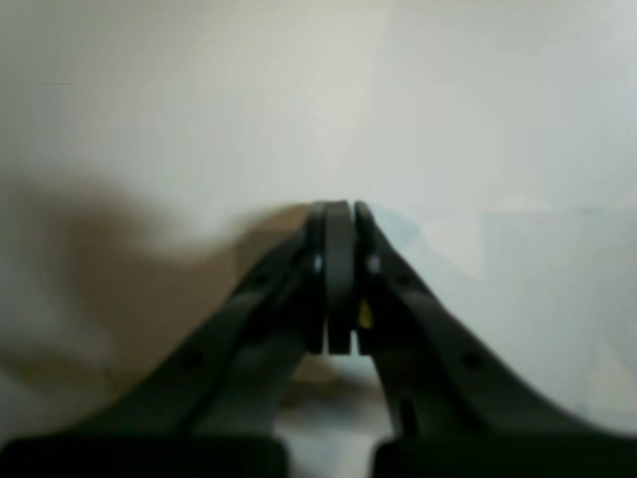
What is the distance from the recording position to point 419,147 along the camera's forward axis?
11.0 centimetres

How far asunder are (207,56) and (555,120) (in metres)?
0.110

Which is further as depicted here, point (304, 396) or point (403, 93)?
point (304, 396)

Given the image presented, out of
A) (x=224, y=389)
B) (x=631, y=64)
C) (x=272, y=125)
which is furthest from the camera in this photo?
(x=272, y=125)

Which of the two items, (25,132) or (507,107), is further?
(25,132)

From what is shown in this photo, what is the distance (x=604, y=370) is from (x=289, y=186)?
11.9 centimetres

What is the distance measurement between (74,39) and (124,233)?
7.7 cm

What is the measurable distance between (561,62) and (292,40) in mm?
76

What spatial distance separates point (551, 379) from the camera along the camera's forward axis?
0.376ft

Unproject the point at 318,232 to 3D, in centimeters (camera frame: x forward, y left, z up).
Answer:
(10.3, 0.0, 0.2)

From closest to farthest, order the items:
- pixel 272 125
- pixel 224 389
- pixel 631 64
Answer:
pixel 224 389
pixel 631 64
pixel 272 125

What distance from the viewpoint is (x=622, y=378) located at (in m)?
0.107

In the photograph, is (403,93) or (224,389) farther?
(403,93)

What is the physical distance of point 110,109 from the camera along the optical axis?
0.470 feet

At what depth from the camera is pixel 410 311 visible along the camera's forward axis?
7.4 cm

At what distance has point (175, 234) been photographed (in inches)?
6.06

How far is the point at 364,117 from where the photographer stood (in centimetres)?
11.3

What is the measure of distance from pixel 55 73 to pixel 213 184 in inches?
3.11

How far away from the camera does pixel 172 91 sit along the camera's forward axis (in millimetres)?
132

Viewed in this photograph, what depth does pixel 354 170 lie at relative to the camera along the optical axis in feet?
0.391

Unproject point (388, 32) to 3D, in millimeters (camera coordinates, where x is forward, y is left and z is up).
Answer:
(103, -20, 60)

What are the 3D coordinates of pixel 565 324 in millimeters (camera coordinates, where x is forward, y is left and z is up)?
(109, -78, -27)

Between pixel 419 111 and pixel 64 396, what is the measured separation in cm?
25.6
